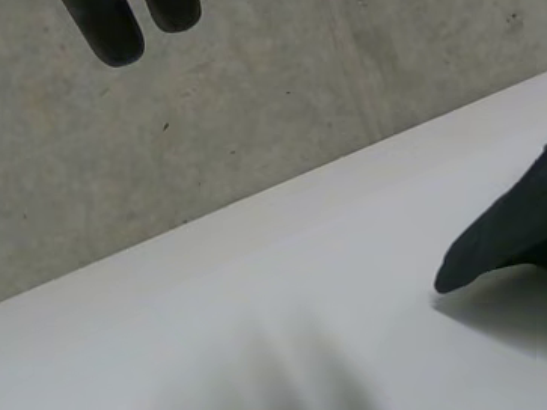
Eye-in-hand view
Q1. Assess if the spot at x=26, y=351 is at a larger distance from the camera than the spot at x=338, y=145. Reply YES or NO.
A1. NO

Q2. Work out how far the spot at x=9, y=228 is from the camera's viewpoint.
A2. 59.9 cm

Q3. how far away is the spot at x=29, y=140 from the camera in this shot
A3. 58.6 cm

